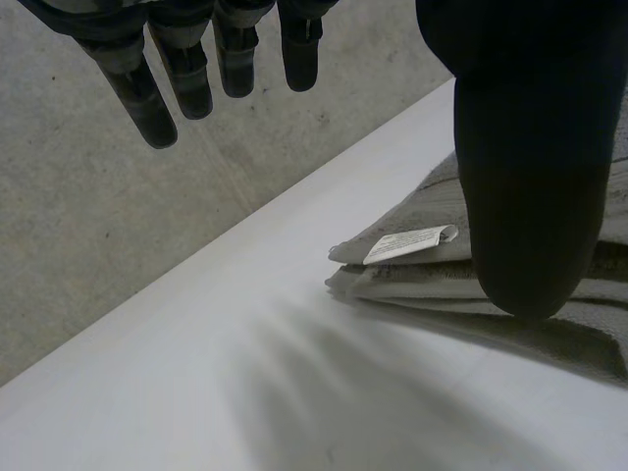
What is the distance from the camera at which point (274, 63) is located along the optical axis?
669 millimetres

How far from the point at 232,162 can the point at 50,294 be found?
0.34 metres

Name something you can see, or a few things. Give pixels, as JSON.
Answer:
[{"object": "towel", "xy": [412, 270]}]

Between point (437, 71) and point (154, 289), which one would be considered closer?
point (154, 289)

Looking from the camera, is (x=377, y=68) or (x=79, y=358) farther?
(x=377, y=68)

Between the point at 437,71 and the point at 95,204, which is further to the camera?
the point at 437,71

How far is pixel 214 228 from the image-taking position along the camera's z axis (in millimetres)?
657

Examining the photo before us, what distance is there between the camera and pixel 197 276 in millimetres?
519

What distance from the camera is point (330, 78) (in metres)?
0.72

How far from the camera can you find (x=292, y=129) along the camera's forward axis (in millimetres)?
700

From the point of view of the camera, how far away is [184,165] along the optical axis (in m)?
0.62

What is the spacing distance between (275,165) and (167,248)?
23.5 cm

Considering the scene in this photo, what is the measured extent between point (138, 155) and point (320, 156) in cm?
31.5

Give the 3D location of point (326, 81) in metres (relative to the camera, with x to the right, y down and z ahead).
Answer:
(0.021, -0.294, 0.719)

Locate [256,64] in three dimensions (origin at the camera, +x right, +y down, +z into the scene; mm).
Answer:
(-100, -299, 656)

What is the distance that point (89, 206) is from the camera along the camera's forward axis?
0.57 meters

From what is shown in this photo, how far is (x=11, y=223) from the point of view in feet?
1.74

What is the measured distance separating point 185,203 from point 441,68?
616 millimetres
